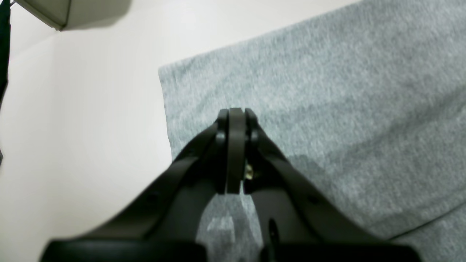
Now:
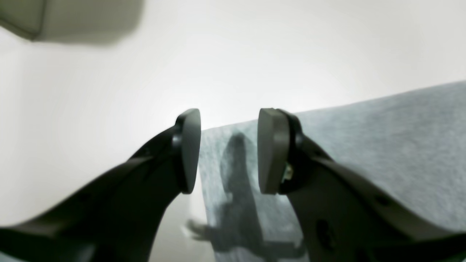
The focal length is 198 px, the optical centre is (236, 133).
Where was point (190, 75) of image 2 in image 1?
[158, 34]
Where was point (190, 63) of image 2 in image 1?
[159, 26]
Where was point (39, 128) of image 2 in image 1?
[61, 82]
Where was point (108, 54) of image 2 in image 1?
[107, 30]
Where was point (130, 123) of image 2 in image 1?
[119, 71]
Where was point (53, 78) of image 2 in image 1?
[72, 50]
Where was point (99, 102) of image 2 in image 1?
[100, 61]
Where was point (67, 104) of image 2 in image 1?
[80, 65]
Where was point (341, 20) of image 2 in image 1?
out of view
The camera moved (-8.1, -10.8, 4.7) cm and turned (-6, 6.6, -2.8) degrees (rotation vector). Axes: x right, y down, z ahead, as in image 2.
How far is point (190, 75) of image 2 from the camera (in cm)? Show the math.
In image 1: (158, 34)
Lens distortion: small
Without the rotation = (158, 34) rotated by (6, -6.6, 2.8) degrees = (130, -5)
Shift in y = -5 − 75 = -80 px
Pixels from centre = -5 − 133 = -138 px
Depth = (focal length × move down − pixels from centre × move ahead) ÷ shift = (198 × (-10.8) − (-138) × 4.7) ÷ (-80) = (-2138.4 − (-648.6)) ÷ (-80) = -1489.8 ÷ (-80) = 18.6 cm
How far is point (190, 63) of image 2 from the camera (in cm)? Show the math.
In image 1: (159, 26)
Lens distortion: small
Without the rotation = (159, 26) rotated by (6, -6.6, 2.8) degrees = (131, -14)
Shift in y = -14 − 63 = -77 px
Pixels from centre = -14 − 133 = -147 px
Depth = (focal length × move down − pixels from centre × move ahead) ÷ shift = (198 × (-10.8) − (-147) × 4.7) ÷ (-77) = (-2138.4 − (-690.9)) ÷ (-77) = -1447.5 ÷ (-77) = 18.8 cm
